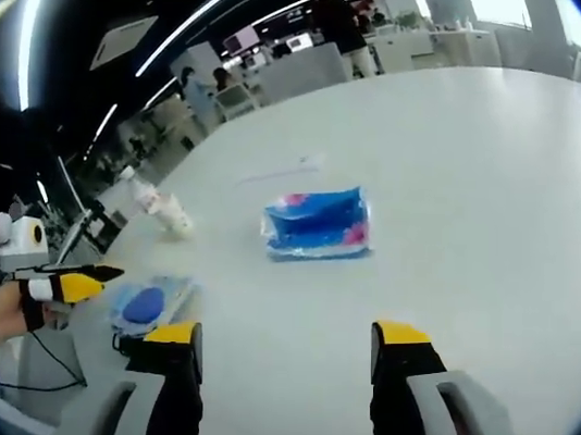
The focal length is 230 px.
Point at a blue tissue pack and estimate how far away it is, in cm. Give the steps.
Location: (320, 225)
Edges: (262, 231), (368, 221)
Apparent size = √((368 − 262)² + (231 − 221)²) = 106 px
Actual size ≈ 13.2 cm
Depth = focal length × actual size ÷ apparent size = 230 × 13.2 ÷ 106 = 28.6 cm
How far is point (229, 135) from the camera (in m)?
0.90
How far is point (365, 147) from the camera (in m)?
0.38
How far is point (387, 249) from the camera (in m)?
0.22
